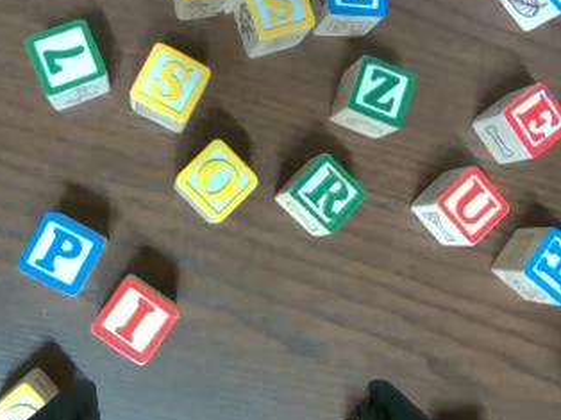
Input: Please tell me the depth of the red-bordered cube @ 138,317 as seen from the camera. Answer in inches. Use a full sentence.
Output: The depth of the red-bordered cube @ 138,317 is 10.5 in.
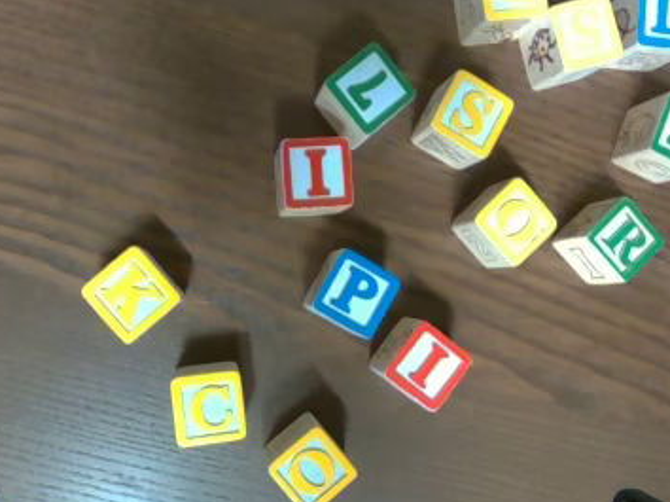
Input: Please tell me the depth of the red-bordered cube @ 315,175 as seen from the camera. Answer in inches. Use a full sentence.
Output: The depth of the red-bordered cube @ 315,175 is 10.3 in.
